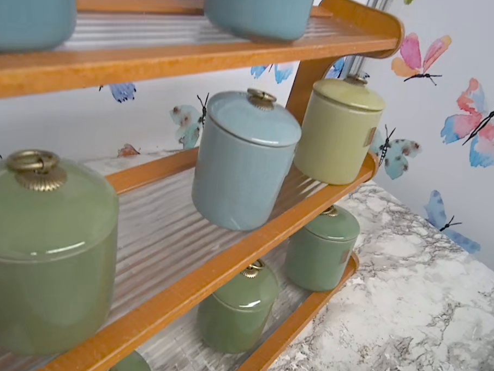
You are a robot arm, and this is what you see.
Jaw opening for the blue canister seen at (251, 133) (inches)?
2.9
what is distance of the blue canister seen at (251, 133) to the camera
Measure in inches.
10.7
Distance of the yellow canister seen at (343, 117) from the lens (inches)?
14.7
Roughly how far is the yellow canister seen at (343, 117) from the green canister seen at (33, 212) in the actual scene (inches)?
12.2
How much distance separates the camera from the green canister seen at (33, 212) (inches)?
6.4
